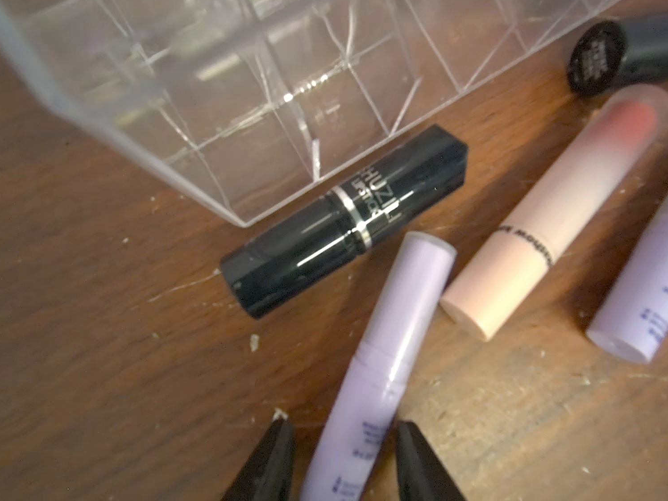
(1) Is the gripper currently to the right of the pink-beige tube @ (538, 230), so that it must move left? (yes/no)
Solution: No.
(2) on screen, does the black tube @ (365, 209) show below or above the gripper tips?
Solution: Above.
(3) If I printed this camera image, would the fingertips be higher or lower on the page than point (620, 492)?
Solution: Higher.
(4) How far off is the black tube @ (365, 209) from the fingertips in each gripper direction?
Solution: 0.7 centimetres to the right / 6.0 centimetres up / 2.1 centimetres forward.
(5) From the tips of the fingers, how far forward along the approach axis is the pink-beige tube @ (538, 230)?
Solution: ~2.2 centimetres.
